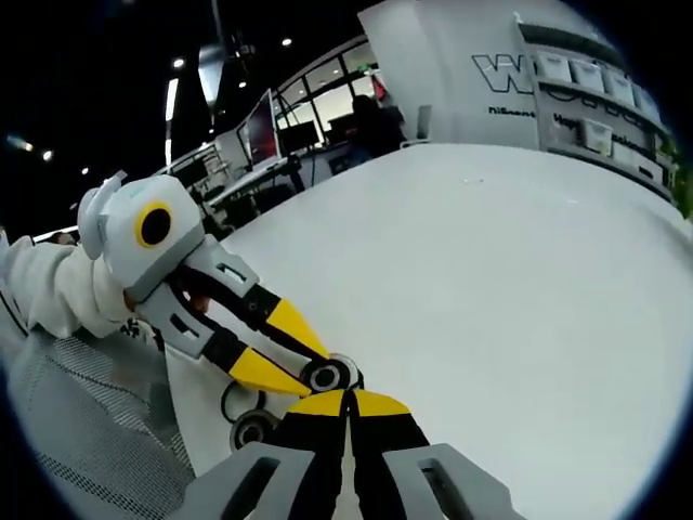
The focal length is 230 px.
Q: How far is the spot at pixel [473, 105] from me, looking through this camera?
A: 123.3 cm
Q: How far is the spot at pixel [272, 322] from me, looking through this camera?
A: 13.9 cm
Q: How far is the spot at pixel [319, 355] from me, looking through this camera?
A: 14.1 cm
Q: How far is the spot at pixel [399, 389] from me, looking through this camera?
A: 13.4 cm
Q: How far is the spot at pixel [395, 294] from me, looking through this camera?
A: 20.8 cm
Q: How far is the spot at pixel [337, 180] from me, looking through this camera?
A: 67.0 cm
